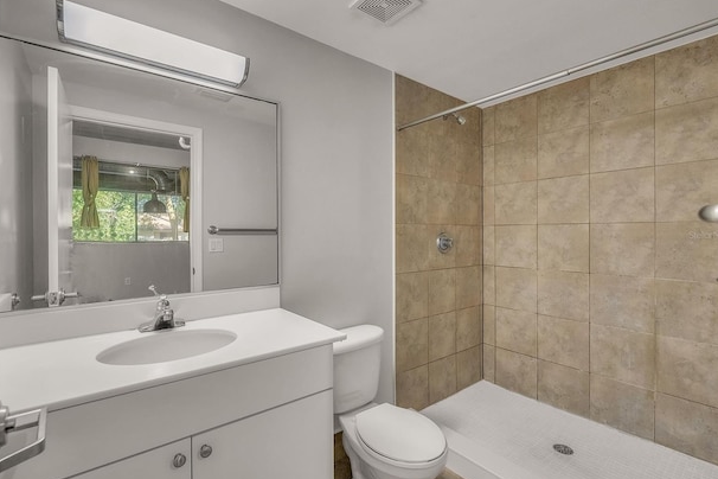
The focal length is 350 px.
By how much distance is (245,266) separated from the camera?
1585mm

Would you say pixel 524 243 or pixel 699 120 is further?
pixel 524 243

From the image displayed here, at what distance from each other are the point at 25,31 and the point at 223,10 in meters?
0.71

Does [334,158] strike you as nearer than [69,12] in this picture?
No

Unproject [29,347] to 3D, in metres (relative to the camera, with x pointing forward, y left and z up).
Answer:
(1.08, 1.04, -0.34)

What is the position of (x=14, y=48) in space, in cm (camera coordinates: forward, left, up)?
(109, 110, 61)

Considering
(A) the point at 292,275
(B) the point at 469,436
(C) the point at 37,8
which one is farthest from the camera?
(B) the point at 469,436

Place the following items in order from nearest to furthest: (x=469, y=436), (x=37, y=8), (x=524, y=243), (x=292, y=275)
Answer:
(x=37, y=8) < (x=292, y=275) < (x=469, y=436) < (x=524, y=243)

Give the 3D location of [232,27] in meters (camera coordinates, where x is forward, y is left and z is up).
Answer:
(1.54, 0.56, 0.95)

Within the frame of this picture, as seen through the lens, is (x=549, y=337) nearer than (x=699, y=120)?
No

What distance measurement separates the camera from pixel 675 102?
1924 millimetres

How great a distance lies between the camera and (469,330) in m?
2.69

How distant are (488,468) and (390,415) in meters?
0.63

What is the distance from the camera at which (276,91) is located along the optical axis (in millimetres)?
1672

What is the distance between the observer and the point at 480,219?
279 centimetres

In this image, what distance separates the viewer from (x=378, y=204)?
6.88 ft

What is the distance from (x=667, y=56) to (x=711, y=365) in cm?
165

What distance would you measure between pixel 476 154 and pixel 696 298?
155cm

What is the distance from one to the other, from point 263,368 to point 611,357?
7.06ft

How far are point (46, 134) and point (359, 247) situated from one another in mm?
1411

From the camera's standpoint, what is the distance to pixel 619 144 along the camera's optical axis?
2117mm

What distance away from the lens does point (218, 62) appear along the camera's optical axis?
1.48m

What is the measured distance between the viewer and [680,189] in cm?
191
